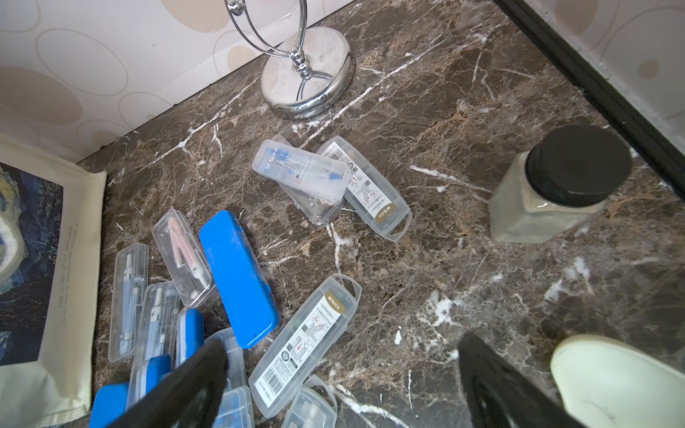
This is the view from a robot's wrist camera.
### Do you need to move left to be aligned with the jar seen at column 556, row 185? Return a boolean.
False

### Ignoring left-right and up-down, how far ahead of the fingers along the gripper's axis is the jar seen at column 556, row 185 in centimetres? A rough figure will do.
The along-axis distance from the fingertips to the jar seen at column 556, row 185 works out to 6 cm.

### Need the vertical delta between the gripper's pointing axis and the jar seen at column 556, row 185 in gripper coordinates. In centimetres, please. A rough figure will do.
The TCP, moving up or down in the tool frame to center on the jar seen at column 556, row 185, needs to go 4 cm up.

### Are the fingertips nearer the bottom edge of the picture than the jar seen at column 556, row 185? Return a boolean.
True.

